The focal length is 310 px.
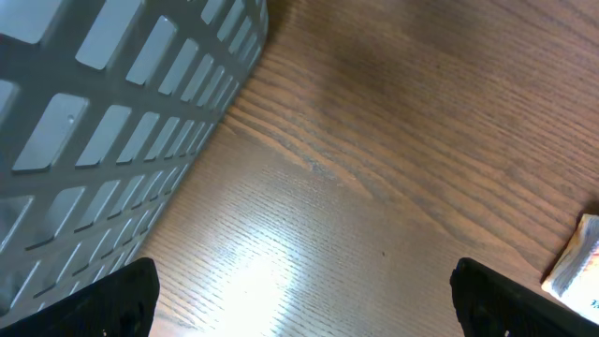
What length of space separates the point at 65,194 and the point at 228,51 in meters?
0.11

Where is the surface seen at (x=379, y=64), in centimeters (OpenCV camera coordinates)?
(6.8, -9.2, 26.5)

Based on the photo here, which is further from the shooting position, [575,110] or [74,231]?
[575,110]

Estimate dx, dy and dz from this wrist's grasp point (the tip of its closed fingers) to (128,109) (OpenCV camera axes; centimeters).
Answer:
(-6.6, -5.7, 2.2)

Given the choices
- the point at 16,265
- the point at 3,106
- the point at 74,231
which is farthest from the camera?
the point at 74,231

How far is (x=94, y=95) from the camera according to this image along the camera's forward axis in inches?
3.77

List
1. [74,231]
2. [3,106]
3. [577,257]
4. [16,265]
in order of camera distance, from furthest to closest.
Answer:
[577,257] → [74,231] → [16,265] → [3,106]

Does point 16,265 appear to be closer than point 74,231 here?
Yes

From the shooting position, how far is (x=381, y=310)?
27.1 cm

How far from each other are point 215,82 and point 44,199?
10.8cm

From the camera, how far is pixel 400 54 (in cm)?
26.3

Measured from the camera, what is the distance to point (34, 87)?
76 mm

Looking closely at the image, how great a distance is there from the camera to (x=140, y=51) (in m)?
0.10

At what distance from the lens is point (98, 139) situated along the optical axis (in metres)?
0.11

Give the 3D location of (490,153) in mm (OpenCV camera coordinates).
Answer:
(162, -14, 259)

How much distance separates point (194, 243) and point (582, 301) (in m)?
0.32

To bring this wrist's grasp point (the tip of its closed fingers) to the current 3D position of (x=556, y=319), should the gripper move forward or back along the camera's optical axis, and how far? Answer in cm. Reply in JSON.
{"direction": "back", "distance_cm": 3.5}

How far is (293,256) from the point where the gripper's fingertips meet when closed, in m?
0.19

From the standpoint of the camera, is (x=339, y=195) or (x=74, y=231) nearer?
(x=74, y=231)

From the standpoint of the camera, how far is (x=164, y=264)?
28.7 centimetres

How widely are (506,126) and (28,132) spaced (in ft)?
1.00

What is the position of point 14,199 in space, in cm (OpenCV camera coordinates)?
(-8.7, 0.9, 9.1)

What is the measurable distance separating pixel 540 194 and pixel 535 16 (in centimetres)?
15.0

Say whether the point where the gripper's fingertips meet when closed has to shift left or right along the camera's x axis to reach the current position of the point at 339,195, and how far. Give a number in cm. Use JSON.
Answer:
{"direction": "right", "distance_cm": 3.4}

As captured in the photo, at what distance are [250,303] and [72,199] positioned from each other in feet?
0.66

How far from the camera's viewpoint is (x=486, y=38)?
257 mm

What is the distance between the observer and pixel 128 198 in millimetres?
167
